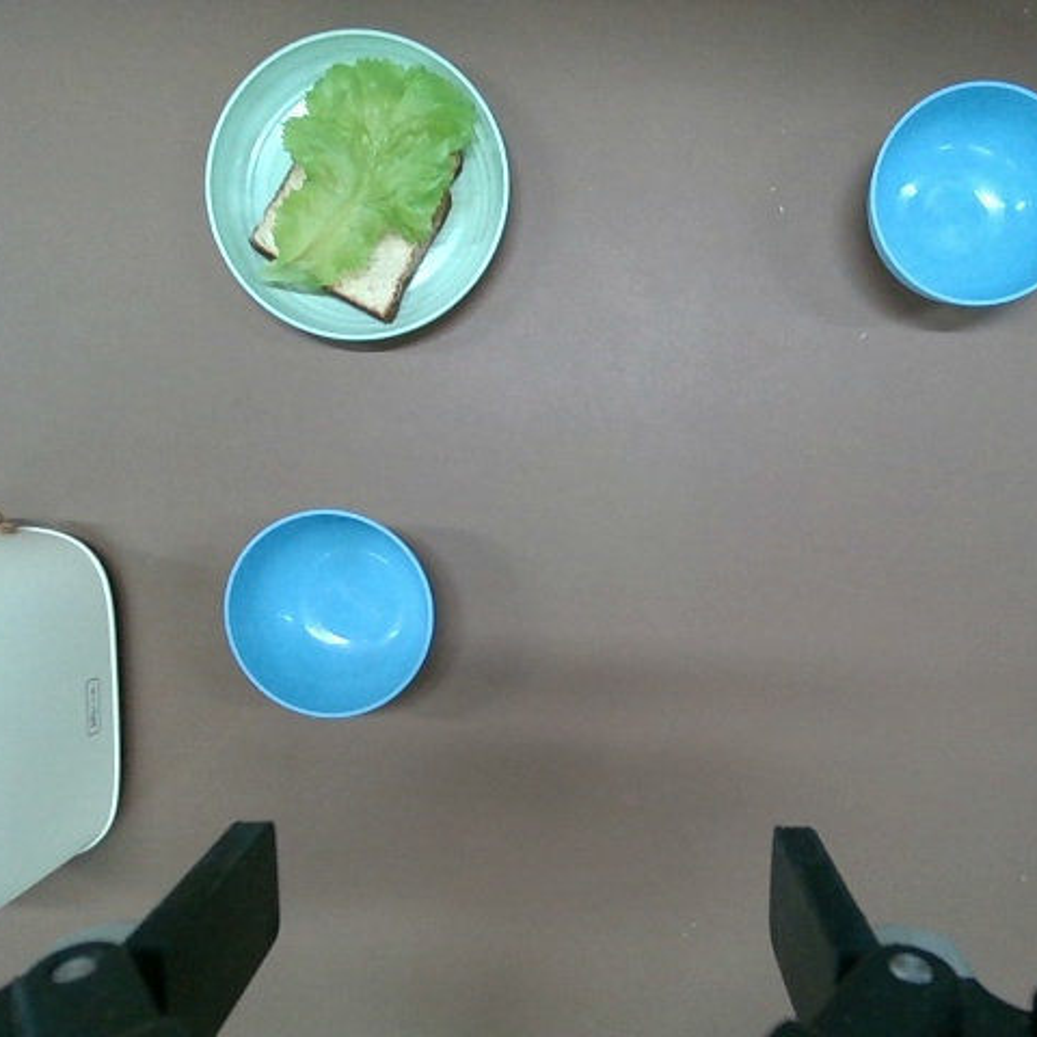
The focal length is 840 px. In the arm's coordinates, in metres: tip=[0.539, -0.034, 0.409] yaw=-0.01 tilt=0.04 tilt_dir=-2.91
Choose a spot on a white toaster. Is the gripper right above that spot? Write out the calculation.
White toaster: pixel (1, 642)
Where the gripper would land: (588, 559)
Gap right in the image ≈ -0.333 m
Gap up in the image ≈ -0.027 m
Image right, in the arm's axes = (cos(yaw), sin(yaw)) = (cos(-0.01), sin(-0.01)) = (1.000, -0.010)
Image up, in the arm's axes = (-sin(yaw), cos(yaw)) = (0.010, 1.000)
Move = gap right · image right + gap up · image up = -0.333 · (1.000, -0.010) + (-0.027) · (0.010, 1.000) = (-0.333, -0.024) m
Target = tip + move = (0.539, -0.034) + (-0.333, -0.024) = (0.206, -0.058) m
Length of the move = √((-0.333)² + (-0.024)²) = 0.334 m
Lined up (within 0.02 m)? 0.334 ≥ 0.02, so no
